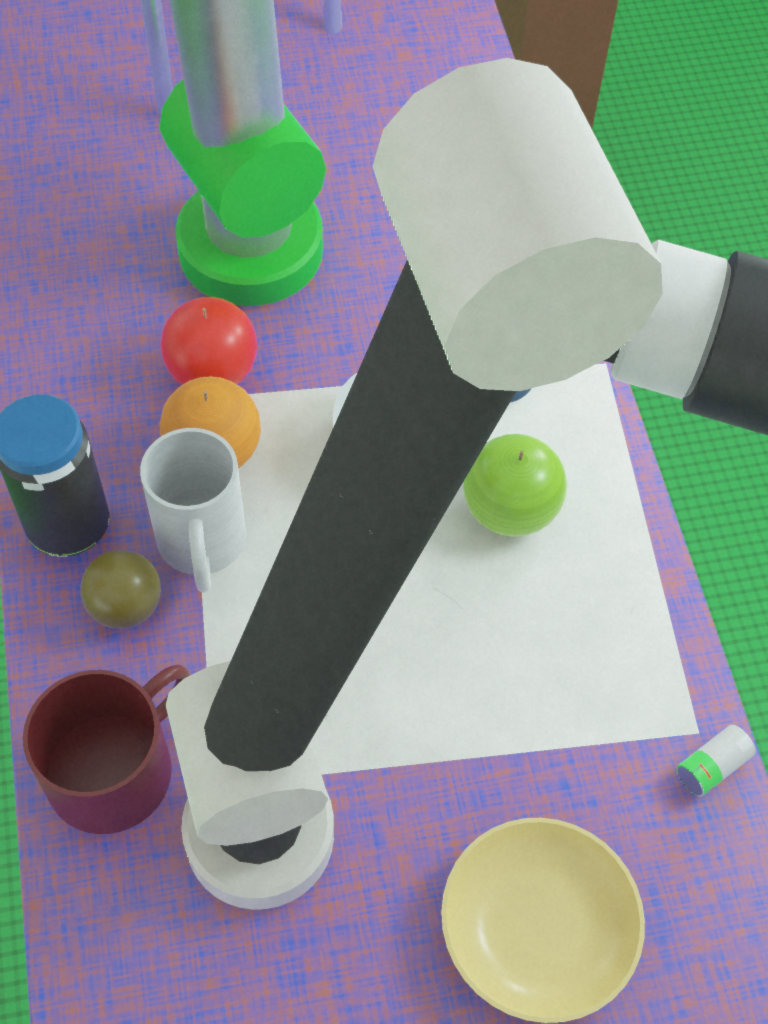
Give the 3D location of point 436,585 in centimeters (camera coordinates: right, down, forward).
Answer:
(3.9, 5.5, 104.3)

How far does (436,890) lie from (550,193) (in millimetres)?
603

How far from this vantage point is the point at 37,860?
0.931 meters

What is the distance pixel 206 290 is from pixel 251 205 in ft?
0.375

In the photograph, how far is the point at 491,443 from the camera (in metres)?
1.035

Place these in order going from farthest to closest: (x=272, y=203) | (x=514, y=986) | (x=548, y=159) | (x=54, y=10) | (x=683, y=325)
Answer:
(x=54, y=10) → (x=272, y=203) → (x=514, y=986) → (x=683, y=325) → (x=548, y=159)

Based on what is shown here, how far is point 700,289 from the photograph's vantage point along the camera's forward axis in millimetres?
665

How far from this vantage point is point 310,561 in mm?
610

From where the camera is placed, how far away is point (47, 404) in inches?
37.90

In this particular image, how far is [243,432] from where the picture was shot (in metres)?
1.043

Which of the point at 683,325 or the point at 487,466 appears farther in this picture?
the point at 487,466

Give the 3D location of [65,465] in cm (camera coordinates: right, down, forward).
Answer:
(-21.8, -3.2, 95.6)

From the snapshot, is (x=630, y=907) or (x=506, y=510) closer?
(x=630, y=907)

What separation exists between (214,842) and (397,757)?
0.678ft

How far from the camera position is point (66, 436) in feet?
3.116

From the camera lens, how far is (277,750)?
741mm

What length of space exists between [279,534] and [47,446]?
19.9 cm
